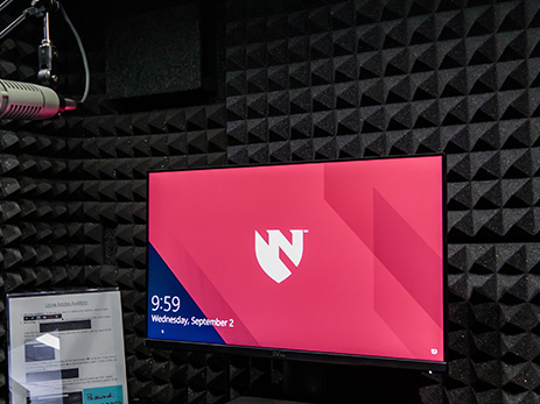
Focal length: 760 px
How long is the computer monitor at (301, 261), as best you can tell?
about 0.54m
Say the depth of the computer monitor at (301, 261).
about 1.38m
